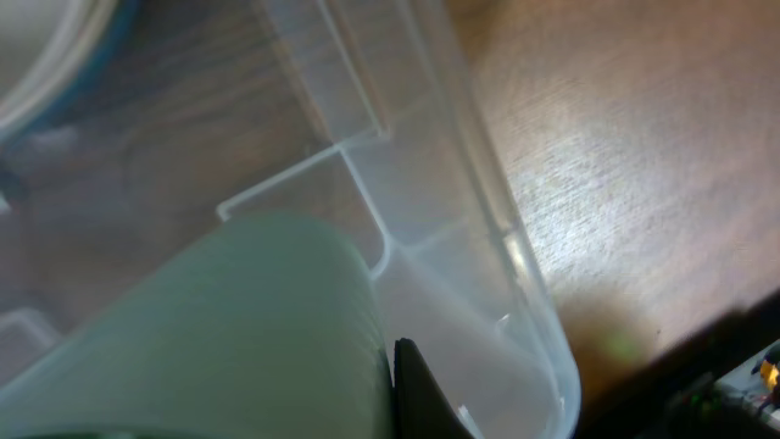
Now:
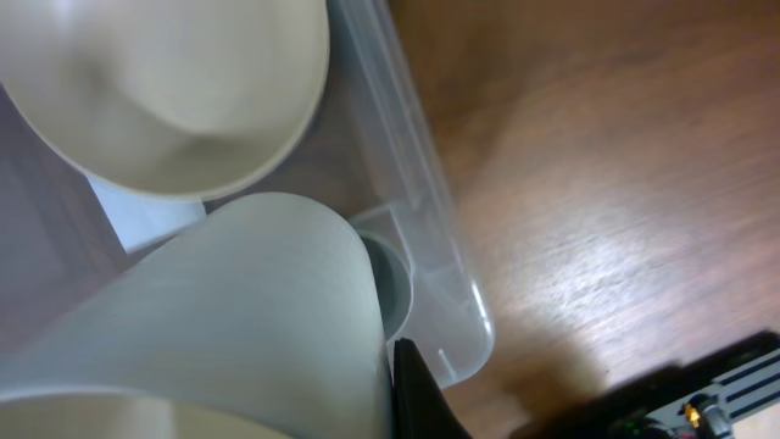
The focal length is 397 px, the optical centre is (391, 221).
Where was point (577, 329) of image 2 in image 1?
[623, 286]
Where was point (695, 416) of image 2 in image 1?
[774, 374]
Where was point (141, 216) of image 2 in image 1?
out of view
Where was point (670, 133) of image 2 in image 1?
out of view
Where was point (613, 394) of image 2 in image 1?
[666, 357]
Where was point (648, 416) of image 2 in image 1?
[719, 383]
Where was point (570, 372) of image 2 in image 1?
[615, 341]
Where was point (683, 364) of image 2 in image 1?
[746, 306]
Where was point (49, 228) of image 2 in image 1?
out of view
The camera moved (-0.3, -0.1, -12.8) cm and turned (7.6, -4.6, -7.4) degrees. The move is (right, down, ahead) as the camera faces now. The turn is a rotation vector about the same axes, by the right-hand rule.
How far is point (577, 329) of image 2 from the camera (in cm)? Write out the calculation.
Same point in image 1: (623, 286)
Lens distortion: small
Without the rotation = (623, 286) rotated by (-7.6, 4.6, 7.4) degrees = (663, 381)
Shift in x = 663 - 577 = 86 px
Pixels from centre = 663 - 391 = 272 px
Depth = (focal length · move right - pixels from centre · move ahead) / shift = (397 · (-0.3) - 272 · (-12.8)) / 86 = (-119.1 - (-3481.6)) / 86 = 3362.5 / 86 = 39.1 cm
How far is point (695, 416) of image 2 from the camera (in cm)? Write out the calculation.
Same point in image 1: (774, 374)
Lens distortion: small
Without the rotation = (774, 374) rotated by (-7.6, 4.6, 7.4) degrees = (843, 516)
Shift in x = 843 - 695 = 148 px
Pixels from centre = 843 - 391 = 452 px
Depth = (focal length · move right - pixels from centre · move ahead) / shift = (397 · (-0.3) - 452 · (-12.8)) / 148 = (-119.1 - (-5785.6)) / 148 = 5666.5 / 148 = 38.3 cm
